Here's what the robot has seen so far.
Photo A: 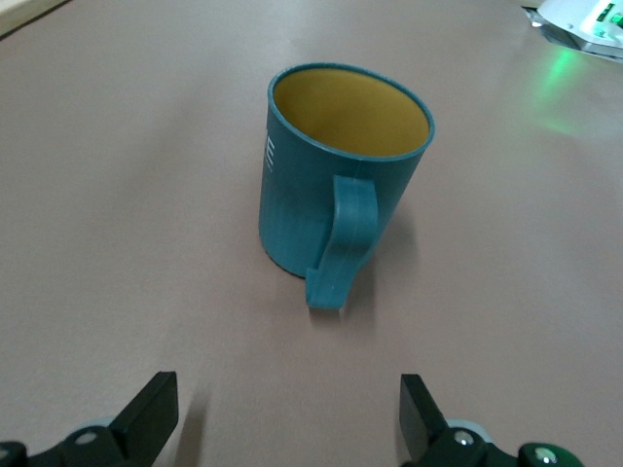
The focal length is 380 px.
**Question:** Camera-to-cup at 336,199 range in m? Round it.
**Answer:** 0.15 m or so.

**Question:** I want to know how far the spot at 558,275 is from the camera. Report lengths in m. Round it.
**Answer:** The spot at 558,275 sits about 0.26 m away.

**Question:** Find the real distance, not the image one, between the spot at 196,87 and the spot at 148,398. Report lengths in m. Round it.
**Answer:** Roughly 0.28 m in a straight line.

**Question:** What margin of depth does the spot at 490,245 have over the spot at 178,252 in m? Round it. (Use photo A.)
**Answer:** Depth difference is 0.05 m.

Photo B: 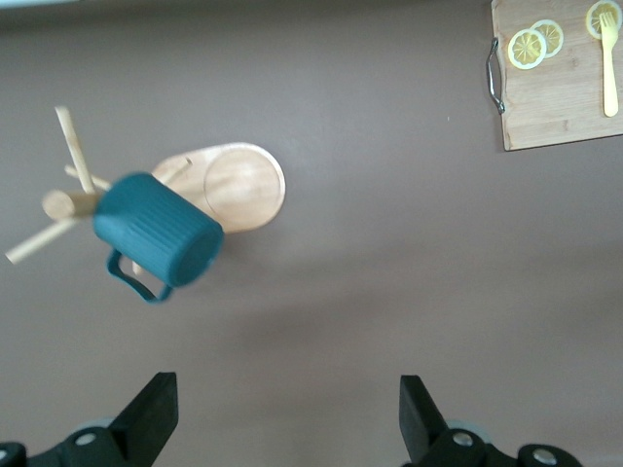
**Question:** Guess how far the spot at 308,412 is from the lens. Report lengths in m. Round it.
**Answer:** About 0.65 m from the camera.

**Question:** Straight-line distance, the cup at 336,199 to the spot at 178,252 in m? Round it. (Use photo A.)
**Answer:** That's roughly 0.11 m.

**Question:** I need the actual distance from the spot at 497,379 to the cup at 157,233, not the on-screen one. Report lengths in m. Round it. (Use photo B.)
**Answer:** They're about 0.63 m apart.

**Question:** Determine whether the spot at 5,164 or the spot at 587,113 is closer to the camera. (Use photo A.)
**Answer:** The spot at 5,164 is nearer the lens.

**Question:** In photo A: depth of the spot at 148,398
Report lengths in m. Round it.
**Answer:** Approximately 0.13 m.

